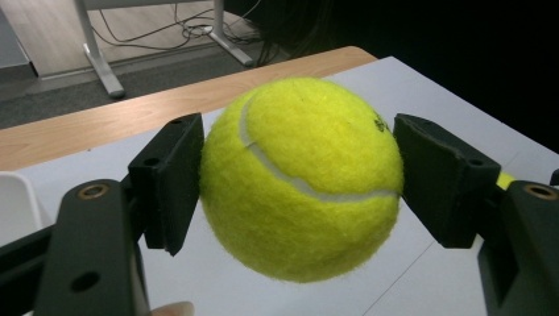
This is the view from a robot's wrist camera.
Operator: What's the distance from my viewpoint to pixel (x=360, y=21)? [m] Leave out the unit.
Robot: 1.538
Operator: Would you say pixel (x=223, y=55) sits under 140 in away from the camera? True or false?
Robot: True.
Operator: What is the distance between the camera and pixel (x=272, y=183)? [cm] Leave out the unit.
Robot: 6.2
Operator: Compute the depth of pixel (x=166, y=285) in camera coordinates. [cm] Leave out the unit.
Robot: 23.5
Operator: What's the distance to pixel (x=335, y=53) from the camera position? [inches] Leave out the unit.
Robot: 25.8
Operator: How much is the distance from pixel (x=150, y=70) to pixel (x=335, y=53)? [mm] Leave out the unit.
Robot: 1383
